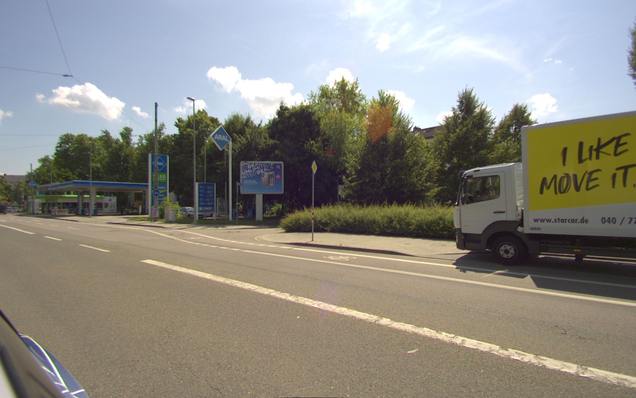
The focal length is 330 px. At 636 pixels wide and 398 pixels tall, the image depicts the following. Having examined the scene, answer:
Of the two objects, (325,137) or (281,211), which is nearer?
(325,137)

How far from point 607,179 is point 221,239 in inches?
571

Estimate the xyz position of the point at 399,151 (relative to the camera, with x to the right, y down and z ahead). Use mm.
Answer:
(5474, -2845, 20992)

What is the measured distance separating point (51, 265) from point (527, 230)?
1173 cm

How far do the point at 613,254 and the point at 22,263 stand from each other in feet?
46.1

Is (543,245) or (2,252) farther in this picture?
(2,252)

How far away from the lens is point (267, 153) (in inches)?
1240

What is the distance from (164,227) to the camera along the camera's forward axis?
83.7 feet

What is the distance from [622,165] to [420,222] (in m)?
7.70

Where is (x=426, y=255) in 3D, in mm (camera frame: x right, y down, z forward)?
(3499, 1724, 10175)

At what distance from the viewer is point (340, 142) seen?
110ft

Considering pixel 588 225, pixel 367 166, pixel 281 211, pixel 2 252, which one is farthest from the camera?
pixel 281 211

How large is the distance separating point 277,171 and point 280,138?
13.8ft

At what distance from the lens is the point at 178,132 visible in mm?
50276

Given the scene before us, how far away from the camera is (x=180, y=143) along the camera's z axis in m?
50.1

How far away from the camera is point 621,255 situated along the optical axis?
700 cm

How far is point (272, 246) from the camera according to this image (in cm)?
1287

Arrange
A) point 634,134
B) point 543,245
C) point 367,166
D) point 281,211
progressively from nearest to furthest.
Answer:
point 634,134 < point 543,245 < point 367,166 < point 281,211

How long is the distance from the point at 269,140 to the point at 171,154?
25074 millimetres

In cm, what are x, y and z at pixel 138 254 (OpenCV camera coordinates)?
(-522, 166, 989)

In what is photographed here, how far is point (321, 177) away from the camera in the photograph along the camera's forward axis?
31212 millimetres

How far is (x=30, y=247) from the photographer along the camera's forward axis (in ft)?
40.1

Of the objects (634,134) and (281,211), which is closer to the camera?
(634,134)
